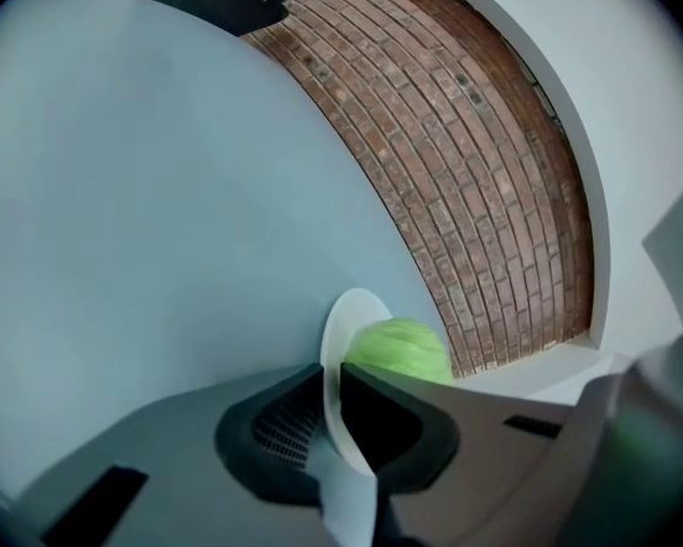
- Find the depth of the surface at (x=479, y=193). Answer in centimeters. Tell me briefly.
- I'd say 47.7 centimetres.
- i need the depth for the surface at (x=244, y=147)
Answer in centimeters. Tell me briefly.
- It's 13.2 centimetres away.
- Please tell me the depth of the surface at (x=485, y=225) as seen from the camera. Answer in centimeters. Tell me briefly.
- Roughly 50.7 centimetres from the viewpoint.
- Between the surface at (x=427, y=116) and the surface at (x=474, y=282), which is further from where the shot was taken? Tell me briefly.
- The surface at (x=474, y=282), it's more distant.
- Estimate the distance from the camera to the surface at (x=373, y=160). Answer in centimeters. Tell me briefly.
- Roughly 53.5 centimetres.
